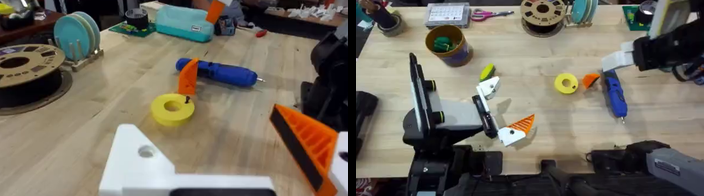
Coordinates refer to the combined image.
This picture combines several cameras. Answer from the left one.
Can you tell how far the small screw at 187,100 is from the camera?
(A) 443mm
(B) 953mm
A
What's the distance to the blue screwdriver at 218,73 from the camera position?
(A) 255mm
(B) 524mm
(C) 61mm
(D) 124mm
B
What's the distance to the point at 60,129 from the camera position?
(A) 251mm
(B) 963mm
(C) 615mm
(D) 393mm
D
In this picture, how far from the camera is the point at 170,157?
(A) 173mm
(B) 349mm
B
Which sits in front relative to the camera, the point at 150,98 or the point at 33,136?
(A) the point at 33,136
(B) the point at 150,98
A
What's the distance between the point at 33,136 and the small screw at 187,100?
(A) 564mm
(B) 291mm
B
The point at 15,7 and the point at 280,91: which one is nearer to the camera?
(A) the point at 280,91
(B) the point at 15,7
A
